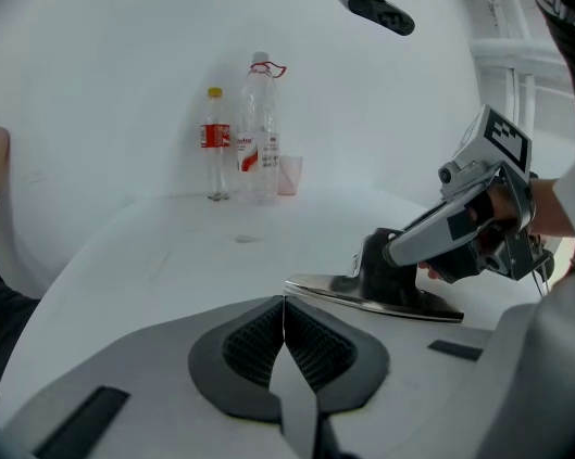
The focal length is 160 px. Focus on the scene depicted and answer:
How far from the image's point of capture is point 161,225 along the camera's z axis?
0.807 ft

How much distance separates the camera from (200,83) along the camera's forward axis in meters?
0.27

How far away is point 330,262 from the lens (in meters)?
0.21

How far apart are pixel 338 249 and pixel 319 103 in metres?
0.40

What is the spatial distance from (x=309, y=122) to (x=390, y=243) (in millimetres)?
405

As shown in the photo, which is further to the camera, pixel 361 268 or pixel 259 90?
pixel 259 90

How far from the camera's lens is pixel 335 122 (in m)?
0.41

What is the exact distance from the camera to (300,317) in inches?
3.53

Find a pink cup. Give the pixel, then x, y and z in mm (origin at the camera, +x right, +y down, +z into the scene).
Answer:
(291, 173), at (11, -143, 401)

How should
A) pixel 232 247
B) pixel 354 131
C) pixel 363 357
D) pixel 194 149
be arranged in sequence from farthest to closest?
1. pixel 354 131
2. pixel 194 149
3. pixel 232 247
4. pixel 363 357

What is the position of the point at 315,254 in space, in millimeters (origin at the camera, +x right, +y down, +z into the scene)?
(39, 35, 224)

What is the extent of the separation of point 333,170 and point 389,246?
16.61 inches

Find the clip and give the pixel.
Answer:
(327, 285)

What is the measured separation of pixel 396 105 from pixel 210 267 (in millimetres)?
720

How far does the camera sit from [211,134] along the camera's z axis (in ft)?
0.95

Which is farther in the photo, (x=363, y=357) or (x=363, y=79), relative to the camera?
(x=363, y=79)

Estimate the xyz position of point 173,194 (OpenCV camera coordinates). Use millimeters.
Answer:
(-271, -79, 337)

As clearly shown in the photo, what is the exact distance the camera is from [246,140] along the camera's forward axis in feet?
0.94

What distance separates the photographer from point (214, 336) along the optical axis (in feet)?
0.20
